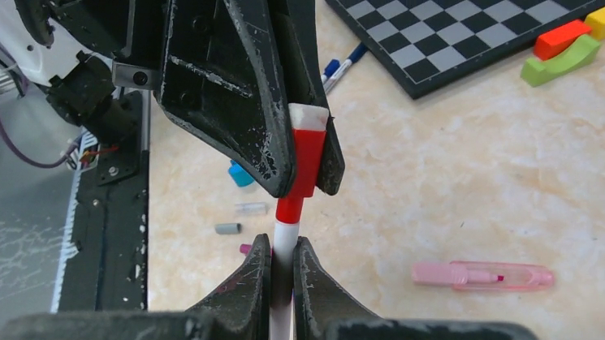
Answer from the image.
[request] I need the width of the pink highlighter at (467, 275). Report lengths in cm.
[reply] Around 2.5 cm.
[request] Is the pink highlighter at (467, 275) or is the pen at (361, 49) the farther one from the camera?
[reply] The pen.
